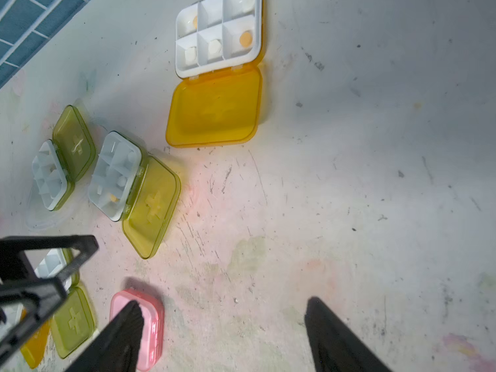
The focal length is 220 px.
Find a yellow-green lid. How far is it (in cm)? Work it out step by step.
Position in the image: (154, 194)
Opposite edges: (134, 247), (166, 166)
Size in pixels = √((166 − 134)² + (247 − 166)²) = 87 px
Physical size ≈ 10.2 cm
Depth = focal length × physical size / size in pixels = 220 × 10.2 / 87 = 25.8 cm
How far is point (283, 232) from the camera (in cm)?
20.0
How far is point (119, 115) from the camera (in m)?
0.31
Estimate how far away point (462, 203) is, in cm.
14.7
